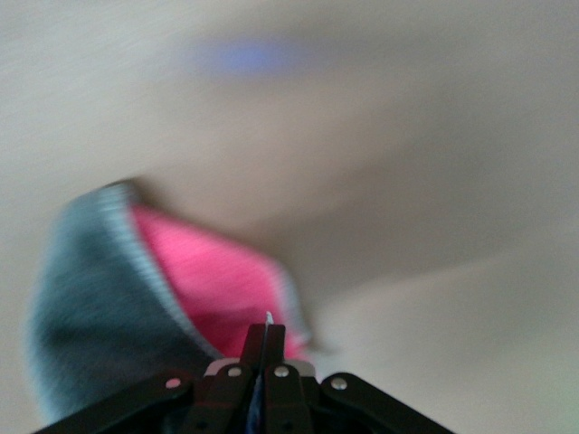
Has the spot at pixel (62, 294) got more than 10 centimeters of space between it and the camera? Yep
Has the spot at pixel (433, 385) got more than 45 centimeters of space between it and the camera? Nope
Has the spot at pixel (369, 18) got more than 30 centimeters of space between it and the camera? Nope
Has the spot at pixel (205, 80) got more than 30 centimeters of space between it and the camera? Nope
